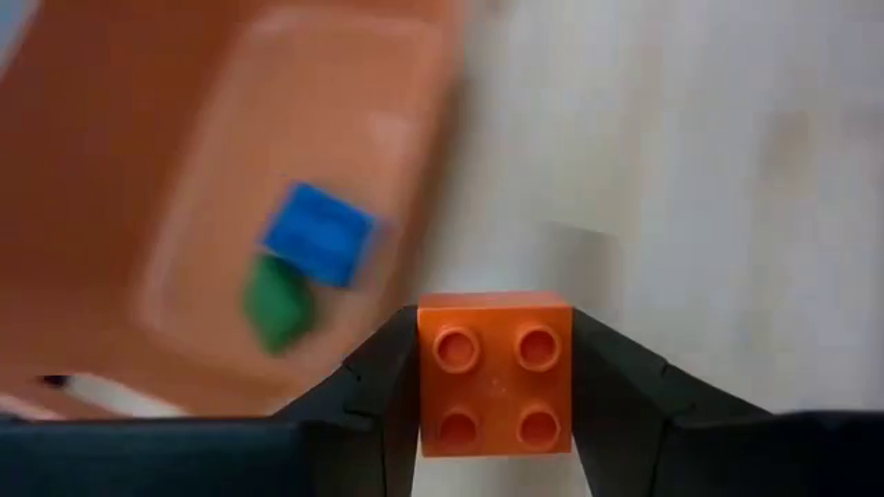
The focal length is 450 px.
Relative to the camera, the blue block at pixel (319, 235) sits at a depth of 18 centimeters.
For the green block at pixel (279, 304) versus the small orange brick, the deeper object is the green block.
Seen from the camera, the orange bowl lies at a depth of 21 centimeters.
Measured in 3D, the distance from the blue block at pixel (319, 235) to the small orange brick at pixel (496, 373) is 12 centimeters.
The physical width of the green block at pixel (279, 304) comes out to 3 centimeters.
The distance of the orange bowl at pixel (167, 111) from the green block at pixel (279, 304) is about 11 centimeters.
